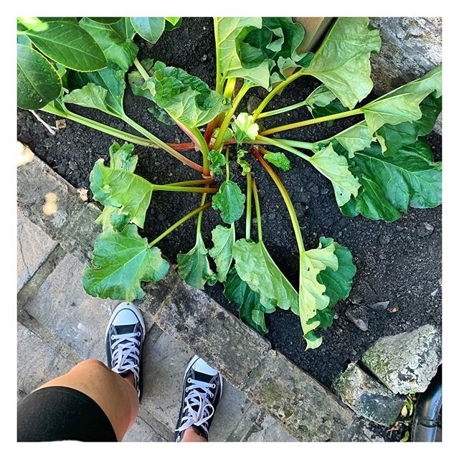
| true distance the white shoelace at (x=197, y=405) to the grey paving stone at (x=212, y=333) | 1 foot |
| the grey canvas sneaker at (x=125, y=343) real-world length | 1 foot |
| the grey paving stone at (x=212, y=333) length | 1 foot |
| the rhubarb plant longest dimension | 3 feet |
| real distance the grey canvas sneaker at (x=125, y=343) to the rhubarb plant at (x=238, y=138) | 2 feet |
